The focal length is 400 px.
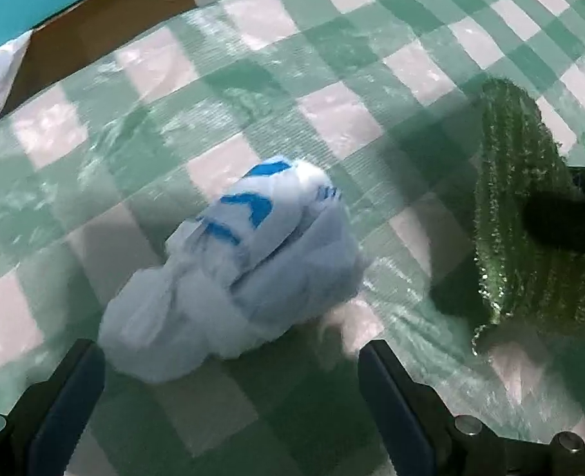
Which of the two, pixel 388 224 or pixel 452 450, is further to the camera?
pixel 388 224

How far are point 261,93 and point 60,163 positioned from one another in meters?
0.097

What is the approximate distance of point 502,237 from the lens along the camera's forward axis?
5.03 inches

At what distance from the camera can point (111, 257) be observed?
0.484 ft

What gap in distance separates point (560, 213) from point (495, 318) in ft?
0.138

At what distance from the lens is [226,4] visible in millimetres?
175

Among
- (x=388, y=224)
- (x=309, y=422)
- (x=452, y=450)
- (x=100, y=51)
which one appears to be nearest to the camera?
(x=452, y=450)

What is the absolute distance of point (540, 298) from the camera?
12.6cm

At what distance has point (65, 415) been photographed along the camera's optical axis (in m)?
0.076

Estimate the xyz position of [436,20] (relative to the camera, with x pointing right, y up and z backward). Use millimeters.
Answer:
(94, 132, -207)

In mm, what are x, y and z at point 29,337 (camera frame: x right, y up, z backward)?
(-105, -41, -131)

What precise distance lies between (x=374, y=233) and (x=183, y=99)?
0.104m

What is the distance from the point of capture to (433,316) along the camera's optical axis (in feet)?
0.518

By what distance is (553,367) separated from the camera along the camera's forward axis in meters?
0.151

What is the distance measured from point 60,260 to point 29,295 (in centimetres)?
2.0

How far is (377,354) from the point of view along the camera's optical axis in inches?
4.20

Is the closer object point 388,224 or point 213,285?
point 213,285

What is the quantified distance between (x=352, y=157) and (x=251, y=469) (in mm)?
137

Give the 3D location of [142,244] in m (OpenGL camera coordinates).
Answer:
(-0.060, -0.003, -0.152)

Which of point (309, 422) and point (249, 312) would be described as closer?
point (249, 312)

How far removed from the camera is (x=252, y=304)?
11.4 centimetres

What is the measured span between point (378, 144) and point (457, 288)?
0.075m

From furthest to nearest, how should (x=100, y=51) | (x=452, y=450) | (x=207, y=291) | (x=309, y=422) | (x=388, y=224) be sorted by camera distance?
(x=100, y=51) > (x=388, y=224) > (x=309, y=422) > (x=207, y=291) > (x=452, y=450)
